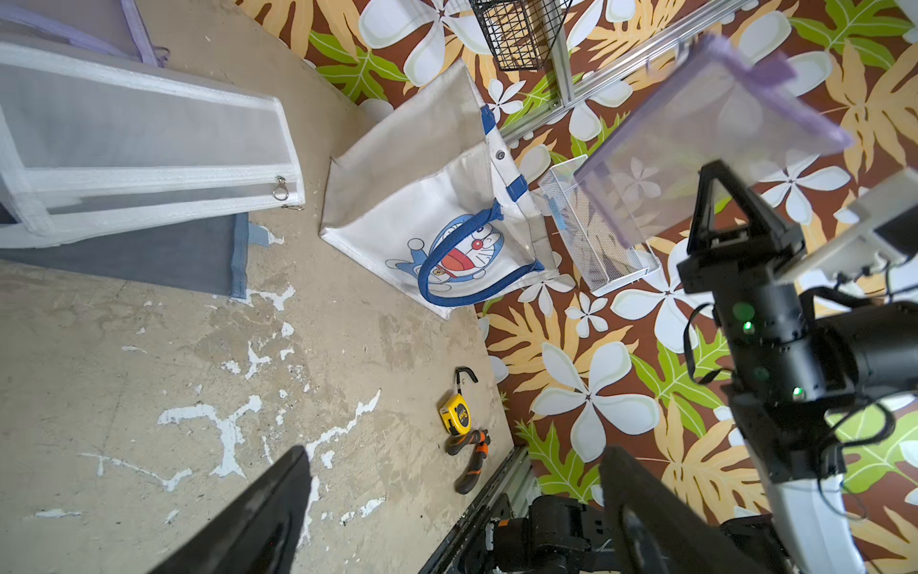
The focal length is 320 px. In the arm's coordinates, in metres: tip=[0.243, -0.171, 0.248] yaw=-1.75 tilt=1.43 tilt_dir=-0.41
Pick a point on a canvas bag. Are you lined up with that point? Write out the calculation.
Canvas bag: at (431, 214)
Spot straight below the gripper: (98, 556)
Error right in the picture ≈ 0.079 m
Error up in the picture ≈ 0.325 m
Picture right, in the arm's axes = (cos(yaw), sin(yaw)) = (cos(-1.75), sin(-1.75)) = (-0.178, -0.984)
Picture up, in the arm's axes = (-sin(yaw), cos(yaw)) = (0.984, -0.178)
Move = error right × picture right + error up × picture up = 0.079 × (-0.178, -0.984) + 0.325 × (0.984, -0.178) = (0.306, -0.136) m
Goal = tip + move = (0.243, -0.171) + (0.306, -0.136) = (0.549, -0.307) m
Distance to move = √(0.306² + (-0.136)²) = 0.335 m
Lined up (within 0.02 m)? 0.335 ≥ 0.02, so no
